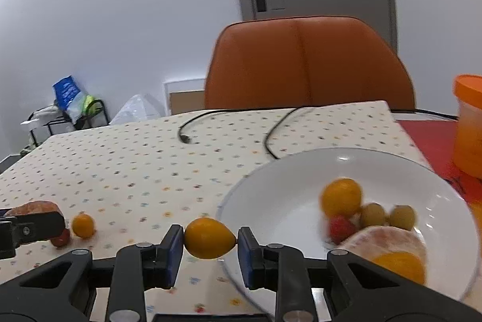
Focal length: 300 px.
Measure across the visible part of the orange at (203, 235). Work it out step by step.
Real size ≈ 2.2 cm
Edge pixels: (190, 222), (222, 254)
Apparent size = √((222 − 190)² + (254 − 222)²) = 45 px
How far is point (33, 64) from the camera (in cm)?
186.9
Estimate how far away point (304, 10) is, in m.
1.385
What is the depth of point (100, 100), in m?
1.881
